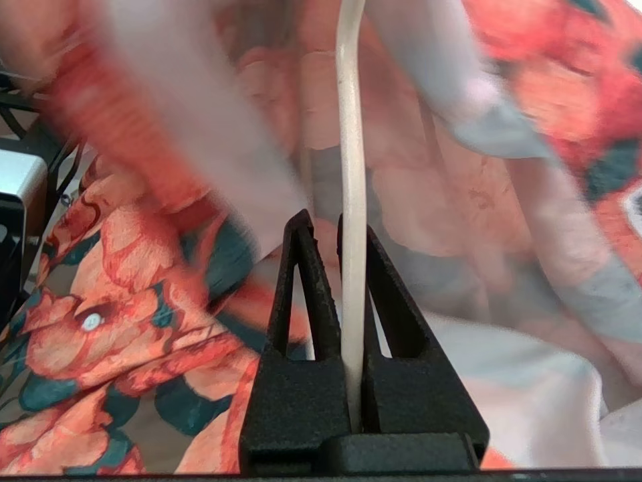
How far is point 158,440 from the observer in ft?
0.755

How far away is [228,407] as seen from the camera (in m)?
0.233

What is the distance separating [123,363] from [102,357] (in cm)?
1.9

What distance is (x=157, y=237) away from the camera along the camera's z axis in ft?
1.065

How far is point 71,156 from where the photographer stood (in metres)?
0.483

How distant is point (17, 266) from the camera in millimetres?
405

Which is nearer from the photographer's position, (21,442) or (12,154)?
(21,442)

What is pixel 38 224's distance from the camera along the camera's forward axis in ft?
1.450

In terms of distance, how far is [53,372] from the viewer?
0.848 feet

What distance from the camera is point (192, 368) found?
9.77 inches

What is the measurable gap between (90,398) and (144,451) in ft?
0.144

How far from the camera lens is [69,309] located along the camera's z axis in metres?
0.296

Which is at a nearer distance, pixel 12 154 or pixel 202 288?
pixel 202 288

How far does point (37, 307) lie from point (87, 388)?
4.17 inches

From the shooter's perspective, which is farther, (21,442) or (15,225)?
(15,225)

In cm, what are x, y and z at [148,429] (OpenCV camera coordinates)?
(-9.6, 10.5, 23.5)

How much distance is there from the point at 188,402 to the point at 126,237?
153 millimetres

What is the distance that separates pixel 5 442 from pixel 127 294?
0.107m

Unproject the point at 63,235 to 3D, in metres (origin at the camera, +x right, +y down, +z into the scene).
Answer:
(-0.228, -0.005, 0.370)

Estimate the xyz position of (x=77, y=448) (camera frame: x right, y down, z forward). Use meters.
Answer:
(-0.134, 0.114, 0.229)
